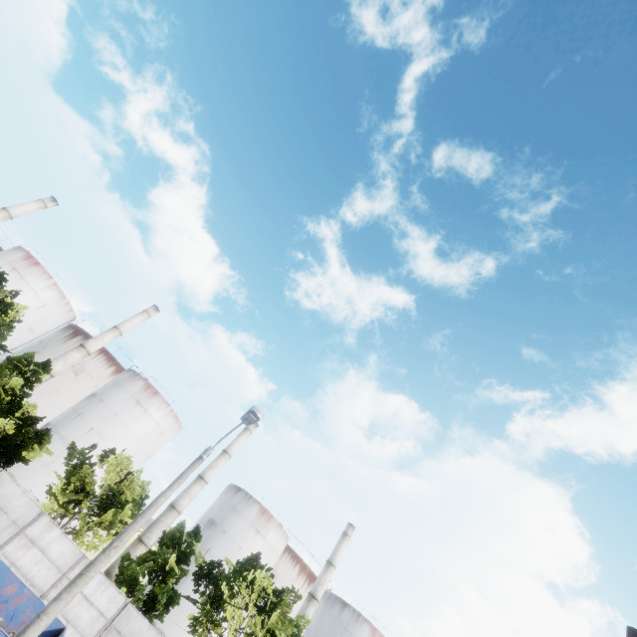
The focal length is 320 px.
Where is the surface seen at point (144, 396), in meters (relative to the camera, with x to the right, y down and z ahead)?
(-24.83, 11.17, 45.53)

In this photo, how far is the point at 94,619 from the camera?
585 inches

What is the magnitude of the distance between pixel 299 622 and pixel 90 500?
1742 centimetres

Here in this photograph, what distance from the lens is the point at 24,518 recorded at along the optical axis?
49.4 ft

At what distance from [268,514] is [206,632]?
2638cm

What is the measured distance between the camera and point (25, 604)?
40.4 feet

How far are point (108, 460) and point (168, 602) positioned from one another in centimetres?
982

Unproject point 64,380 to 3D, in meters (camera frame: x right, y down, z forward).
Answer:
(-57.54, 14.07, 72.06)

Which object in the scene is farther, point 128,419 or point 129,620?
point 128,419

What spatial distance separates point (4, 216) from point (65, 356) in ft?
79.1

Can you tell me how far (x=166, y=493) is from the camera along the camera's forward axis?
1009 cm

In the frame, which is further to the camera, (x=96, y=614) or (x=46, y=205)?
(x=46, y=205)

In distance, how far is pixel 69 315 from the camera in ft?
163

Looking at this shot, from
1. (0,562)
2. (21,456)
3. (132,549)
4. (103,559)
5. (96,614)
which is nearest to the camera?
(103,559)

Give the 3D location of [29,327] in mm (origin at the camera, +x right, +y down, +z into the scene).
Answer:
(-41277, 1350, 45469)

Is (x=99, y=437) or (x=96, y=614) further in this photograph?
(x=99, y=437)

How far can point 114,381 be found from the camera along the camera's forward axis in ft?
154

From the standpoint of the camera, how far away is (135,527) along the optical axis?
938 centimetres

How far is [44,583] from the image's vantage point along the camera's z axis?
14555mm

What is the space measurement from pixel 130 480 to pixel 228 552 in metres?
32.3

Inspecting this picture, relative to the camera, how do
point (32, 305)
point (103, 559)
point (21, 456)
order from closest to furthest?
point (103, 559) < point (21, 456) < point (32, 305)

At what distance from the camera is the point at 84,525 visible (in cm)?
1755

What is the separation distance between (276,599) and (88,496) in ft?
44.2
